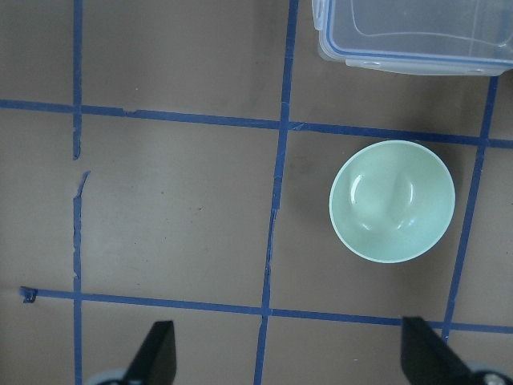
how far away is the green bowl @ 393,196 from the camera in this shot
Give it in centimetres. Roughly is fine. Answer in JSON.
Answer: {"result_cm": 45}
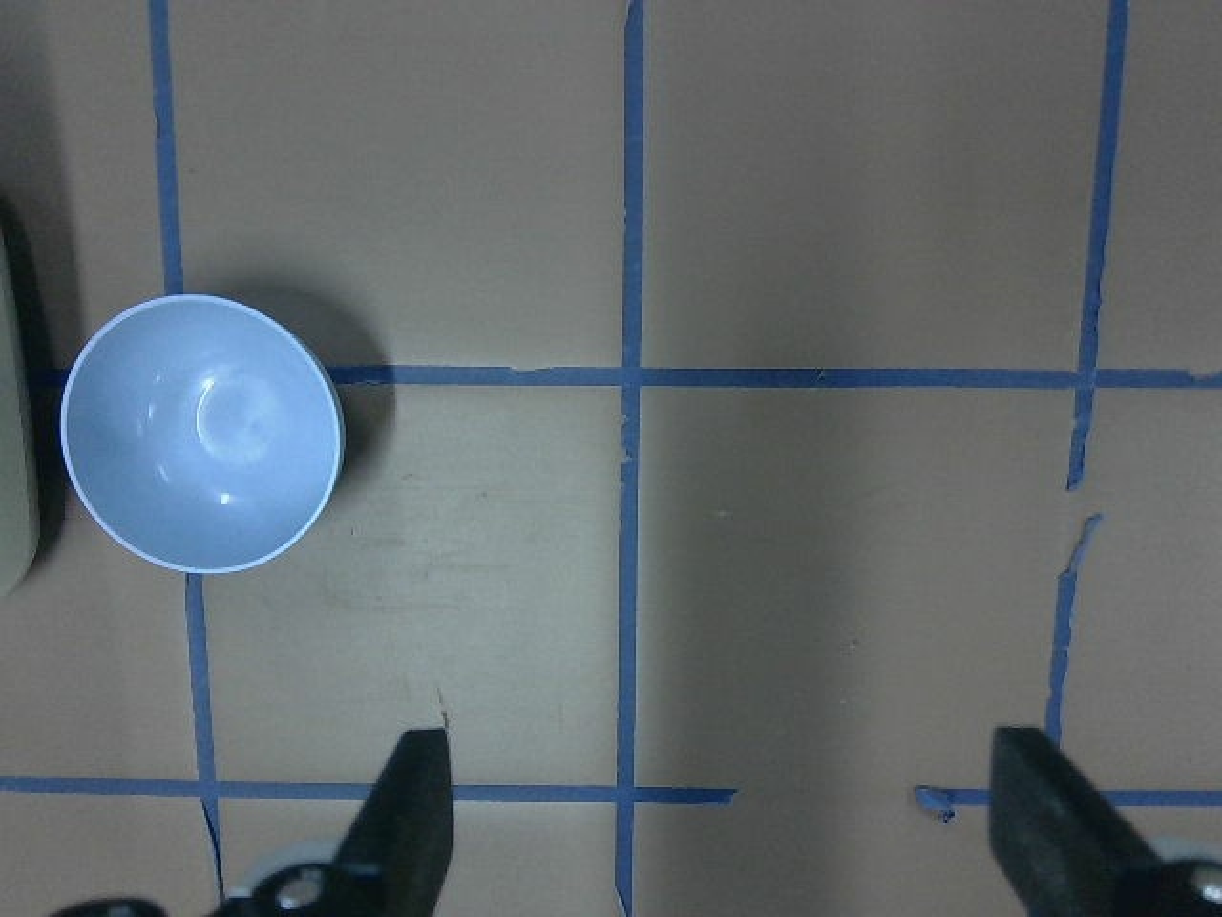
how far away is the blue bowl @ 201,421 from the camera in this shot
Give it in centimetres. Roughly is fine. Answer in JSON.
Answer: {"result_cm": 48}
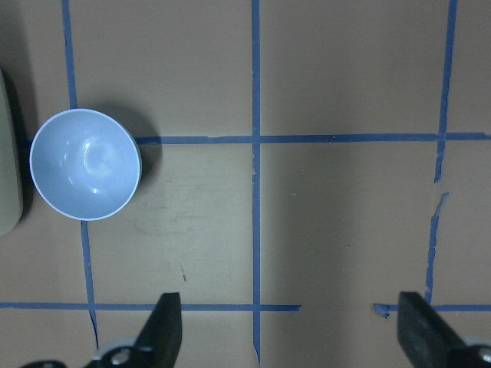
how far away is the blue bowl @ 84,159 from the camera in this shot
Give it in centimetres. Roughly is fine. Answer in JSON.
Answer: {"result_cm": 48}
